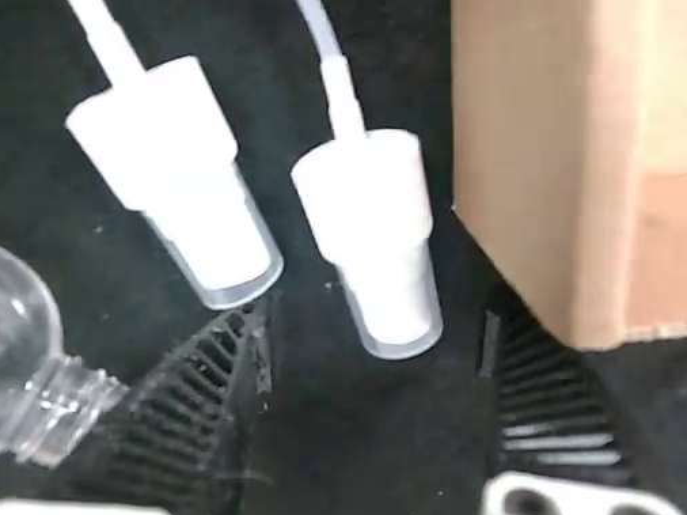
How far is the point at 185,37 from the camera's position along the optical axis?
0.108m

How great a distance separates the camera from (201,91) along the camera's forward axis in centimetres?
9.9

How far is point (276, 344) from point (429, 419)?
0.046 m

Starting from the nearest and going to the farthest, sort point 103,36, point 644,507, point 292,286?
point 644,507 → point 103,36 → point 292,286

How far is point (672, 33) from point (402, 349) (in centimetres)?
8.4

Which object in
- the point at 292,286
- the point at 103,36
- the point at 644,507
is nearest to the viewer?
the point at 644,507

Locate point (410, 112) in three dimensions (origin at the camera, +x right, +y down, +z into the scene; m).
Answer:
(0.013, -0.029, 0.120)

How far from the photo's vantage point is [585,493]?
0.080m

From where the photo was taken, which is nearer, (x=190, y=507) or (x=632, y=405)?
(x=190, y=507)

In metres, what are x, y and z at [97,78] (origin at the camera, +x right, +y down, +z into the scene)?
(-0.045, -0.032, 0.110)

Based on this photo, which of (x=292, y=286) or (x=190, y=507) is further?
(x=292, y=286)

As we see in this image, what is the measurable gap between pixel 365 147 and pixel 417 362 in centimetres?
5.9

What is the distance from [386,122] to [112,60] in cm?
5.1

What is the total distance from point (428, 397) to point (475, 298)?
0.028 meters

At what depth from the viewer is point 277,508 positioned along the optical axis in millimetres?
158

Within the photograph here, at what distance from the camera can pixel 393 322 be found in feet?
0.420

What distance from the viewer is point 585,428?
9.1 cm

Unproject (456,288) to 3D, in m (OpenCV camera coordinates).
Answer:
(0.025, 0.007, 0.139)

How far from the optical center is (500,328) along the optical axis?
0.366ft

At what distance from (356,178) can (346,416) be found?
0.066 m

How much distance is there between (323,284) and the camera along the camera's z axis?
13.4 cm

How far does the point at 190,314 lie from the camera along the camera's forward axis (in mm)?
132

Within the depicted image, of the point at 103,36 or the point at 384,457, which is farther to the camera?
the point at 384,457
